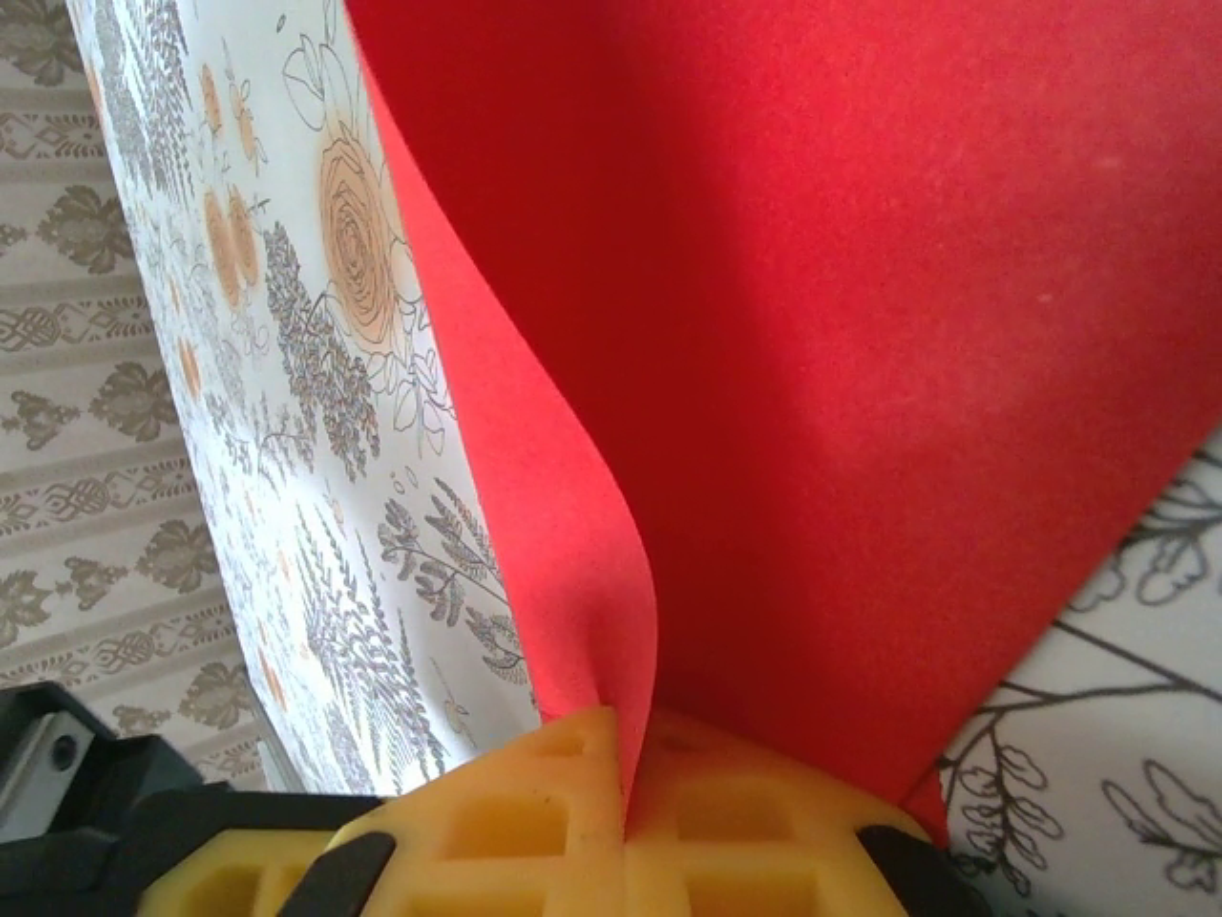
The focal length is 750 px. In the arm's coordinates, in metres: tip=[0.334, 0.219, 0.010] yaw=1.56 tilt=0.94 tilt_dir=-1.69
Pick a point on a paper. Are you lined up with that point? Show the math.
Paper: at (860, 344)
Going straight down, the gripper lands at: (655, 726)
Gap right in the image ≈ 0.026 m
Gap up in the image ≈ 0.053 m
Image right, in the arm's axes = (cos(yaw), sin(yaw)) = (cos(1.56), sin(1.56)) = (0.011, 1.000)
Image up, in the arm's axes = (-sin(yaw), cos(yaw)) = (-1.000, 0.011)
Move = gap right * image right + gap up * image up = 0.026 * (0.011, 1.000) + 0.053 * (-1.000, 0.011) = (-0.053, 0.027) m
Goal = tip + move = (0.334, 0.219) + (-0.053, 0.027) = (0.281, 0.246) m
Length of the move = sqrt((-0.053)^2 + 0.027^2) = 0.059 m
Lined up (within 0.02 m)? 0.059 >= 0.02, so no
